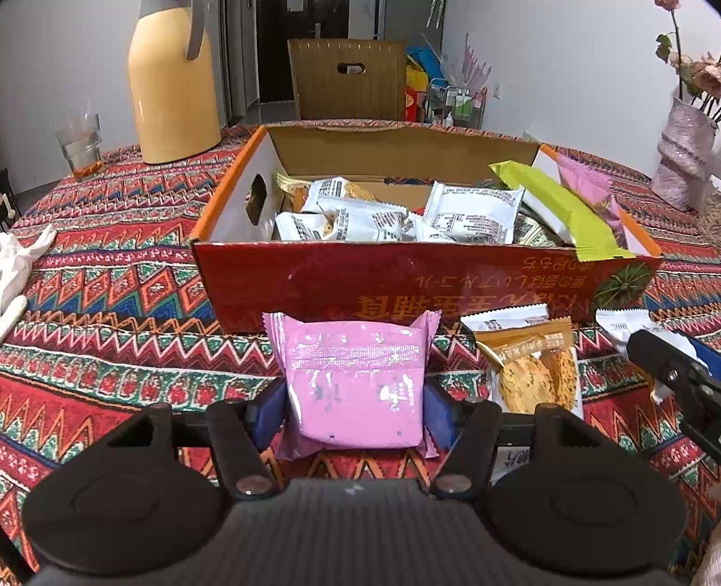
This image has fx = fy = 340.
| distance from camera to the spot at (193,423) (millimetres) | 91 |
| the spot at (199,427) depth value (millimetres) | 91 |
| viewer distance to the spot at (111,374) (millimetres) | 173 |
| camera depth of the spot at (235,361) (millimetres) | 192 |
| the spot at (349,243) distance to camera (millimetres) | 163 |
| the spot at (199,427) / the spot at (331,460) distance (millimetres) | 81 |
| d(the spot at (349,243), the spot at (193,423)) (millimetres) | 106 |
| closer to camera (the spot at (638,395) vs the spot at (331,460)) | spot at (331,460) |
